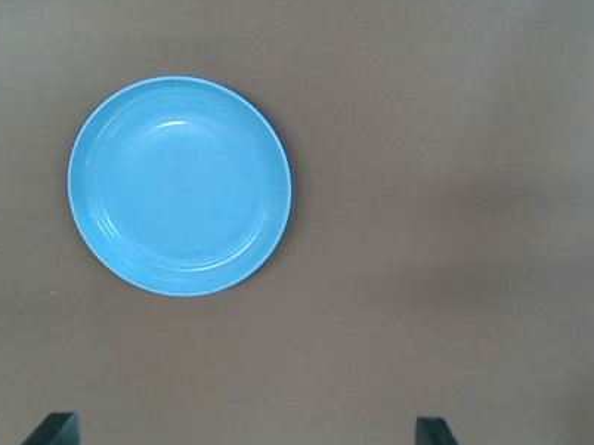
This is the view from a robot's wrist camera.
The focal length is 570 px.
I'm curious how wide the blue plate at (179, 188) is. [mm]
Around 202 mm across.
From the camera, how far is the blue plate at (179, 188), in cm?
It's roughly 52.6 cm from the lens.
